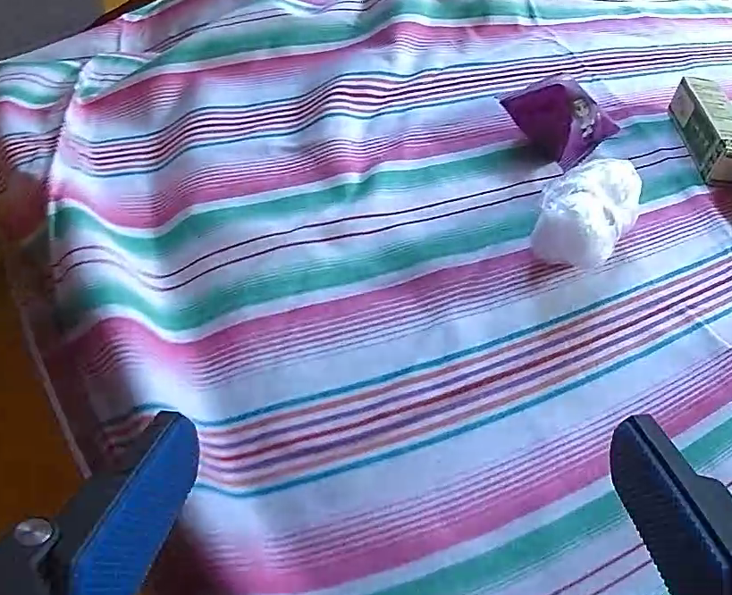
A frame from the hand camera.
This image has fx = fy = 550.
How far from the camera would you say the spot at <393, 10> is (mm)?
321
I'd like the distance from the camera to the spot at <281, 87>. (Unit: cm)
31
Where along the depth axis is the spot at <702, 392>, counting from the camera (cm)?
21
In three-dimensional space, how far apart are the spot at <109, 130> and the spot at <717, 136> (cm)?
36
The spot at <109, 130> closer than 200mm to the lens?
no
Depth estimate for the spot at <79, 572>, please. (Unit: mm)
66
